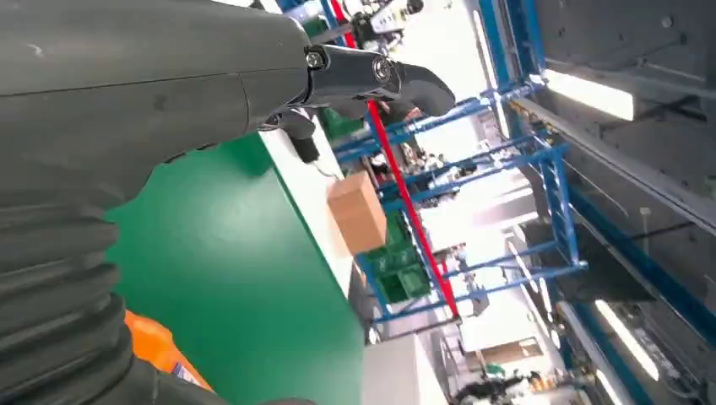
[request] Looking at this photo, what's the depth of pixel (219, 150)?
[reply] By my estimate, pixel (219, 150) is 69.0 cm from the camera.
